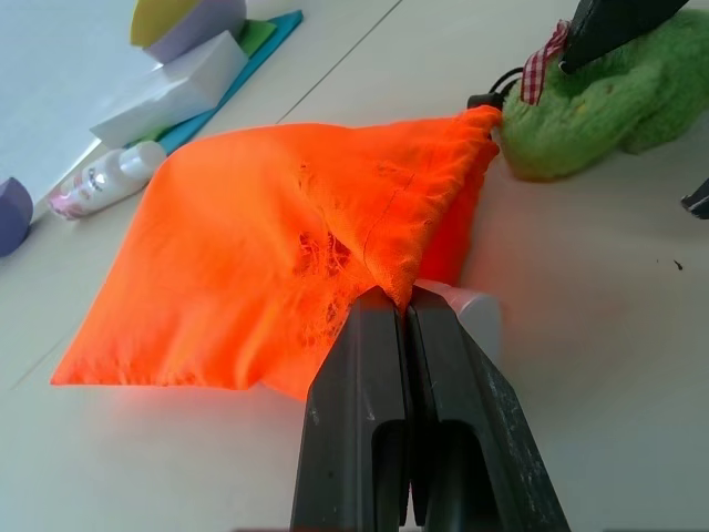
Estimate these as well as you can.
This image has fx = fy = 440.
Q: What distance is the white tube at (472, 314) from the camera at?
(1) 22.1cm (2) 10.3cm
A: (2) 10.3cm
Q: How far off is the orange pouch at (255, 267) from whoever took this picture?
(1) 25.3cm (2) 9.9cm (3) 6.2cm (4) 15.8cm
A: (4) 15.8cm
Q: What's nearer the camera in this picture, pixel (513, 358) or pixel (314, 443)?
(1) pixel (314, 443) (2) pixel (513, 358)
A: (1) pixel (314, 443)
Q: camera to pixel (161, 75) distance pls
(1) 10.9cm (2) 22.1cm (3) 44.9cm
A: (3) 44.9cm
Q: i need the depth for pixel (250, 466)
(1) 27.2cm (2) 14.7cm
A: (2) 14.7cm
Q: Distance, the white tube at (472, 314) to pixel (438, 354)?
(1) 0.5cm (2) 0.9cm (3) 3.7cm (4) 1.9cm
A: (3) 3.7cm
